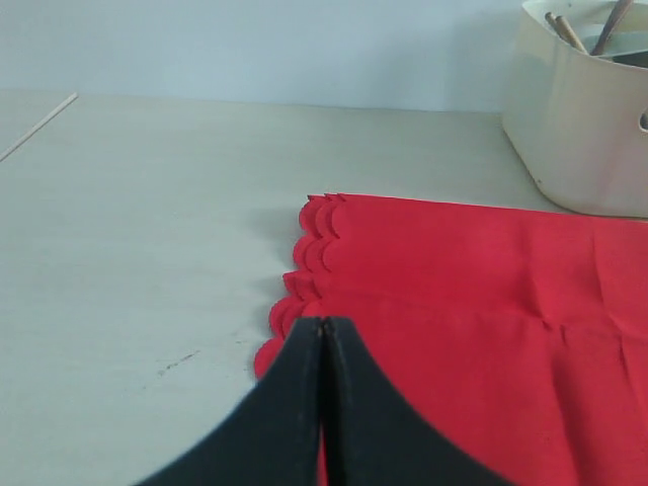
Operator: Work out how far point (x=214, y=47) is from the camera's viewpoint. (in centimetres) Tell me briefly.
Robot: Point (x=214, y=47) has a depth from the camera of 63 centimetres.
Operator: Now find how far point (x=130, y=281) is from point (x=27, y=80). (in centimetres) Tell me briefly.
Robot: The vector from point (x=27, y=80) to point (x=130, y=281) has a length of 44 centimetres.
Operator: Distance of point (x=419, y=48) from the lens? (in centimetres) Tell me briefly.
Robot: Point (x=419, y=48) sits 62 centimetres from the camera.
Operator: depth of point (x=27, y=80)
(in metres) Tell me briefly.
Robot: The depth of point (x=27, y=80) is 0.67 metres.
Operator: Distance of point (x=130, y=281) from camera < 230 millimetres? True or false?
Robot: false
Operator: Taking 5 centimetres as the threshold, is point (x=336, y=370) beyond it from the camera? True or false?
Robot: true
